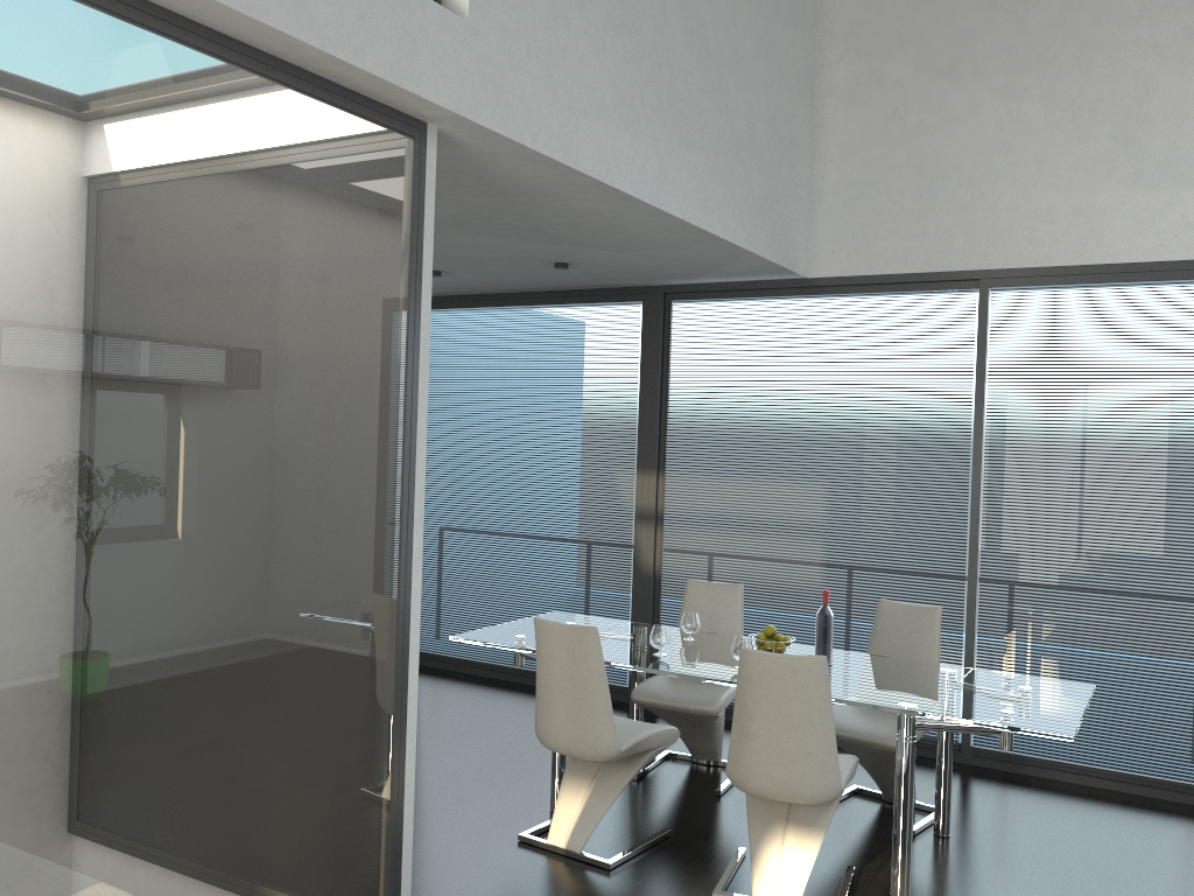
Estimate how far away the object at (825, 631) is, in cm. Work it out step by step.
Opposite edges: (828, 589), (827, 660)
Actual size ≈ 32.0 cm
Apparent size = √((828 − 827)² + (660 − 589)²) = 71 px
Focal length ≈ 1030 px
Depth = focal length × actual size ÷ apparent size = 1030 × 32.0 ÷ 71 = 464.2 cm
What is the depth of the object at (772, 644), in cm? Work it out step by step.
Opposite edges: (746, 641), (793, 641)
Actual size ≈ 20.9 cm
Apparent size = 793 − 746 = 47 px
Depth = focal length × actual size ÷ apparent size = 1030 × 20.9 ÷ 47 = 458.0 cm
